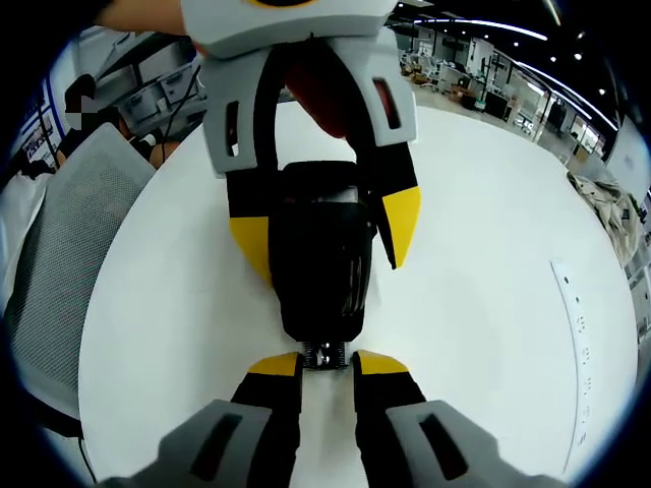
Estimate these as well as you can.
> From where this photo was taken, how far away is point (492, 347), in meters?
About 0.118 meters.
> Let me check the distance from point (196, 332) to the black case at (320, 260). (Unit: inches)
About 4.8 inches.
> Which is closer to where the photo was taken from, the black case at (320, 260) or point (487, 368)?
The black case at (320, 260).
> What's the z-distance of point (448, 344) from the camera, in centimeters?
About 12.5 centimeters.
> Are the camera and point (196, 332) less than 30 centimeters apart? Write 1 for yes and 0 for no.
1
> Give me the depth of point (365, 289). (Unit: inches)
About 3.5 inches.
